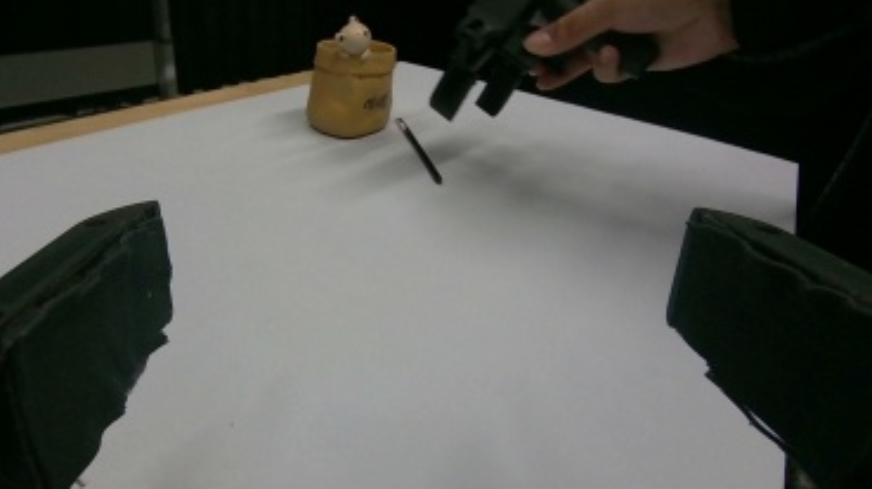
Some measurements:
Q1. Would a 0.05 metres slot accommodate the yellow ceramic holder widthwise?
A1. no

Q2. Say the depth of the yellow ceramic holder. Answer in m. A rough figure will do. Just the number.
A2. 0.46

